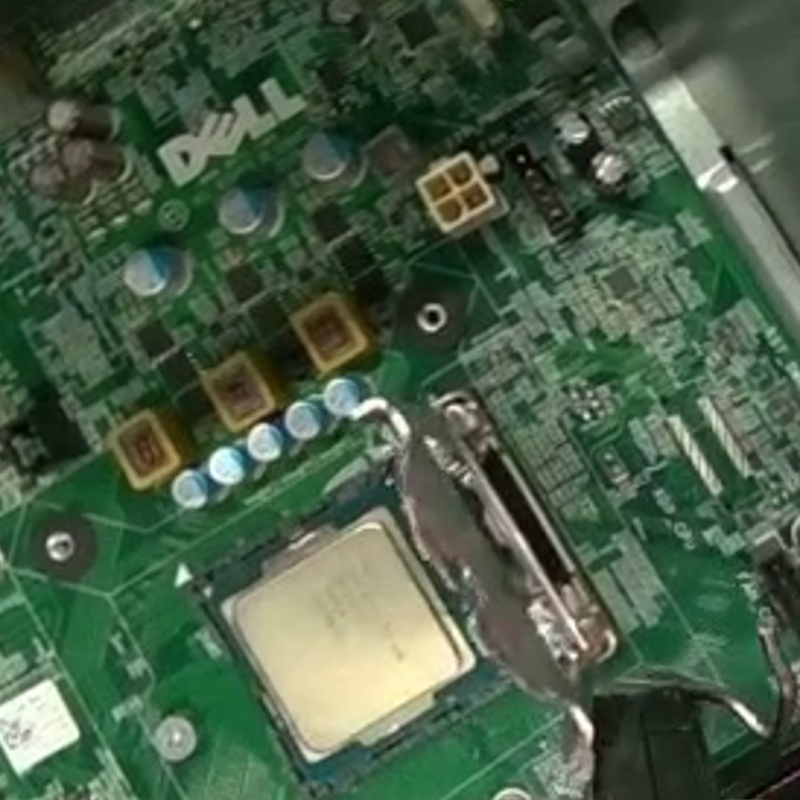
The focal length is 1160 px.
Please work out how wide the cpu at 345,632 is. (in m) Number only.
0.031

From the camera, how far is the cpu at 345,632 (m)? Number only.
0.186

